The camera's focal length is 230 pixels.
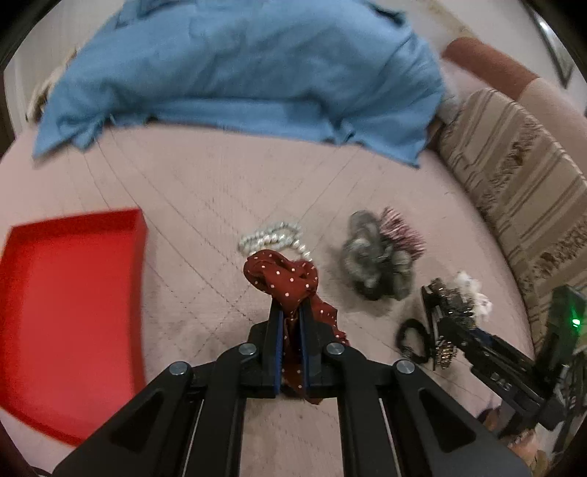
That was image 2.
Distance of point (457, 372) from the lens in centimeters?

20.3cm

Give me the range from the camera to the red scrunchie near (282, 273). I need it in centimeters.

11.7cm

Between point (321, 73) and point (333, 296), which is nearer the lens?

point (333, 296)

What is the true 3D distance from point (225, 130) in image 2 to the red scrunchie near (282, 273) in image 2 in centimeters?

35.5cm

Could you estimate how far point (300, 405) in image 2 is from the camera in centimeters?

16.3cm

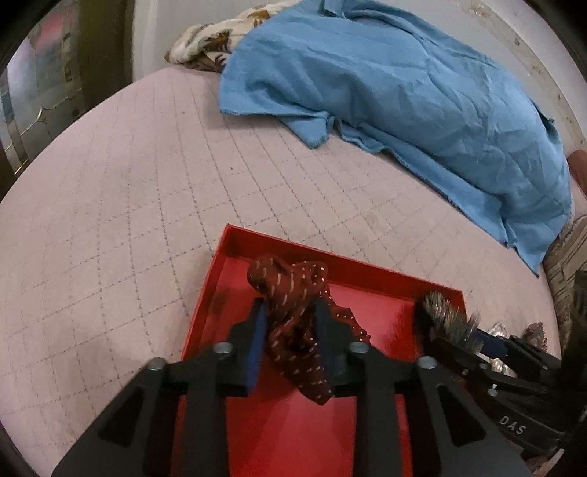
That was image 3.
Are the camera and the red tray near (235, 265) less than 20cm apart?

yes

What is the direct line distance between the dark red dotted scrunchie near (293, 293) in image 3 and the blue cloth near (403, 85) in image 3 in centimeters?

38.9cm

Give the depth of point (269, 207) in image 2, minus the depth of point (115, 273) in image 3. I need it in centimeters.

14.3cm

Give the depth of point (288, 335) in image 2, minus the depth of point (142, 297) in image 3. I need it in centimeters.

-2.9cm

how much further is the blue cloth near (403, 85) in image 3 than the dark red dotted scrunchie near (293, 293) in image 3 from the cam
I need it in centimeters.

15.9cm

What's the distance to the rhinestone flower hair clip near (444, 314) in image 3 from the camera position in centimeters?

15.3cm

